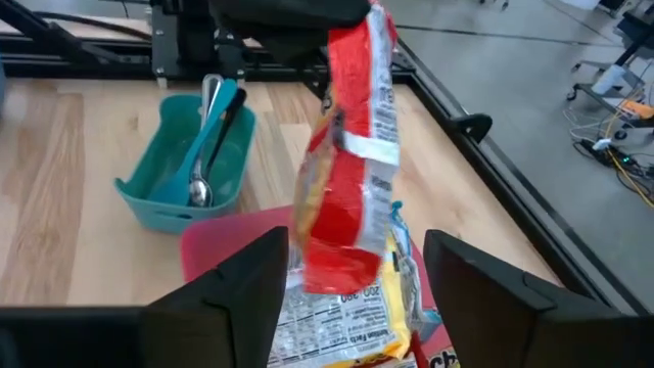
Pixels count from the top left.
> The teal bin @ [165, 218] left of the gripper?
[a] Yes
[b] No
a
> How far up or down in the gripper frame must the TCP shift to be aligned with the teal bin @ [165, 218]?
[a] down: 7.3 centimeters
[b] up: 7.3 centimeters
a
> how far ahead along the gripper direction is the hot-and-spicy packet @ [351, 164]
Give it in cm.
0.7 centimeters.
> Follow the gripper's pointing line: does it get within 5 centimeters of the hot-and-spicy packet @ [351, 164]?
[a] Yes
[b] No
a
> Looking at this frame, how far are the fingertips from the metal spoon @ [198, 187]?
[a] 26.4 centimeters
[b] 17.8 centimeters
a
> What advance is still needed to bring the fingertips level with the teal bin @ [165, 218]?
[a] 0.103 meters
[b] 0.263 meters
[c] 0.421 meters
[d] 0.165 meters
d
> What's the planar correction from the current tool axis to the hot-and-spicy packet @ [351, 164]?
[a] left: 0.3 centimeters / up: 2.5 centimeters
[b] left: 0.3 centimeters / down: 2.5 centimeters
a
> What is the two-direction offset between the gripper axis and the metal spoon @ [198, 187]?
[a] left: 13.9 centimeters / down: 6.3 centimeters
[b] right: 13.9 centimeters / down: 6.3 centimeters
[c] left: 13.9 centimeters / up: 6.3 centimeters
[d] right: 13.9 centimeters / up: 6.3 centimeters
a
